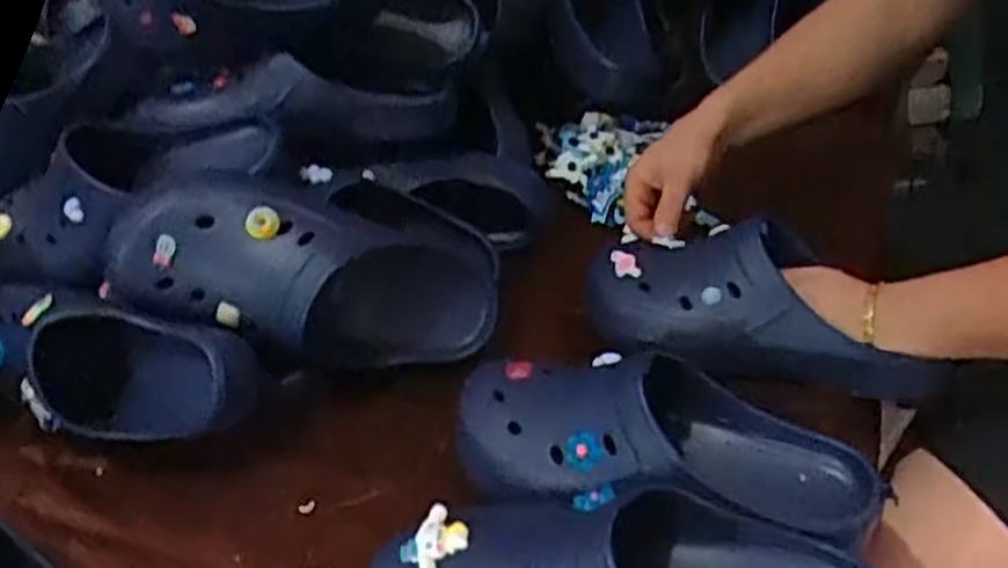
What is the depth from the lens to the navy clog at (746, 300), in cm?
70.2
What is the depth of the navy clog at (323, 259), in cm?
73.3
